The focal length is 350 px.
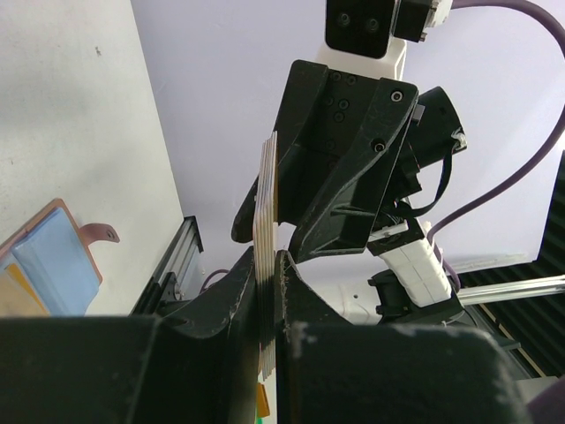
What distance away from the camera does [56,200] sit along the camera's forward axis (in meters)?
0.322

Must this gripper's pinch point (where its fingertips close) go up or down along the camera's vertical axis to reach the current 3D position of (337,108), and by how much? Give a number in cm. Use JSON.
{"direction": "up", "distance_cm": 8.2}

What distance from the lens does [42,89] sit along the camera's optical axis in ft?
1.066

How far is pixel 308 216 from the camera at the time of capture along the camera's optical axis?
15.6 centimetres

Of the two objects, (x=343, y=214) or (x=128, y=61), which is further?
(x=128, y=61)

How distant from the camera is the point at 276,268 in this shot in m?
0.117

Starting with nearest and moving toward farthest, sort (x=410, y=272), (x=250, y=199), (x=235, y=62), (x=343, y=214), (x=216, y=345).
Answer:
(x=216, y=345), (x=250, y=199), (x=343, y=214), (x=410, y=272), (x=235, y=62)

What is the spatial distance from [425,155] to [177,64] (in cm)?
54.4

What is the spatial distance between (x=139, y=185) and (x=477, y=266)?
2.991 feet

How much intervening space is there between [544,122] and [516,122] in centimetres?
7.0

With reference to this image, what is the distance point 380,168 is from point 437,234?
79.8cm

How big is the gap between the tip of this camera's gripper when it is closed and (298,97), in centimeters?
10.1

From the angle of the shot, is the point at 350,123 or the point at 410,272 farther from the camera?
the point at 410,272

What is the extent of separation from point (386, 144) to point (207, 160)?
60.6 cm

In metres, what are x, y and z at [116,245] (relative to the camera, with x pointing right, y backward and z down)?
(-0.204, -0.428, 0.036)

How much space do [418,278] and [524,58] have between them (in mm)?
599

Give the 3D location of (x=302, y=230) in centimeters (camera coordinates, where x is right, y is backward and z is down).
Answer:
(0.9, -15.0, 0.6)

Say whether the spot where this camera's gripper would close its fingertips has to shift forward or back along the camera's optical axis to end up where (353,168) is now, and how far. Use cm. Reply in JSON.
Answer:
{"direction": "forward", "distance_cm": 2.6}

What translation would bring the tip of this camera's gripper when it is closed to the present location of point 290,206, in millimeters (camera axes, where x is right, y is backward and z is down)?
(11, -67, -23)

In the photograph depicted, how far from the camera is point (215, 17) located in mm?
629

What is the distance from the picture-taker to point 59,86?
351 millimetres

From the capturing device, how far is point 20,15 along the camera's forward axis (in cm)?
30.8

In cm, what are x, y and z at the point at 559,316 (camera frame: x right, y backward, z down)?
(193.8, -238.7, 70.0)

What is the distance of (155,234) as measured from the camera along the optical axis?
1.865 feet

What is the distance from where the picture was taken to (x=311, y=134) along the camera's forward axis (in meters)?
0.211

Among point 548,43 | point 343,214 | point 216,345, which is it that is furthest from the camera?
point 548,43
